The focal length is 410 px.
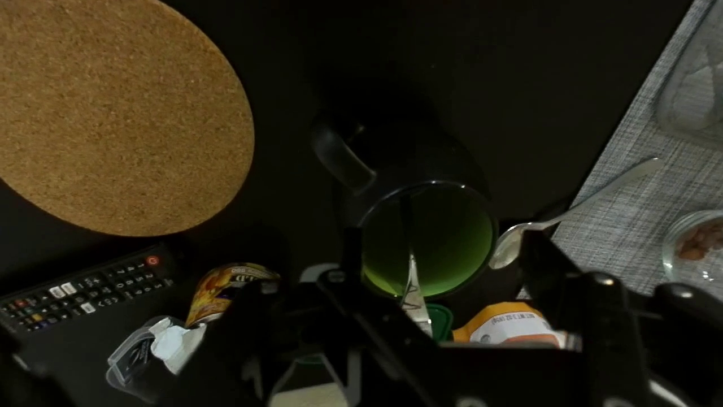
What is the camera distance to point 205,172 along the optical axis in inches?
12.29

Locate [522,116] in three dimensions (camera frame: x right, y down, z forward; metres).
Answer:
(0.124, -0.070, 0.325)

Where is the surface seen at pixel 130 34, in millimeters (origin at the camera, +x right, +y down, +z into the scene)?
(-144, -106, 257)

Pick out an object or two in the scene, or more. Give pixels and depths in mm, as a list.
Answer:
- silver fork (415, 300): 251 mm
- grey placemat (615, 226): 400 mm
- spoon (509, 244): 386 mm
- dark mug (418, 157): 245 mm

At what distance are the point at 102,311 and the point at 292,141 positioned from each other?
0.815ft

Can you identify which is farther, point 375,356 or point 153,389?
point 153,389

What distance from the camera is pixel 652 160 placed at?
36.1cm

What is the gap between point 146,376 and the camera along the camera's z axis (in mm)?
375

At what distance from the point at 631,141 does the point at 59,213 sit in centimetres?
46.4

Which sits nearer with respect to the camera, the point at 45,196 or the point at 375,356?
the point at 375,356

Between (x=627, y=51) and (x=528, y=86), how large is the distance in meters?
0.074

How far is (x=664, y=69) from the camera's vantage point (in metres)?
0.318

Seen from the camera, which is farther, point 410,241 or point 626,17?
point 626,17

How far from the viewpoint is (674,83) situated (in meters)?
0.318

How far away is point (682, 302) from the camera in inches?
4.32

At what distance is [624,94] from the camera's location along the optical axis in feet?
1.067

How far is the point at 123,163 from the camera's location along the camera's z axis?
300mm

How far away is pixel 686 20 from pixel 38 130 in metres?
0.460
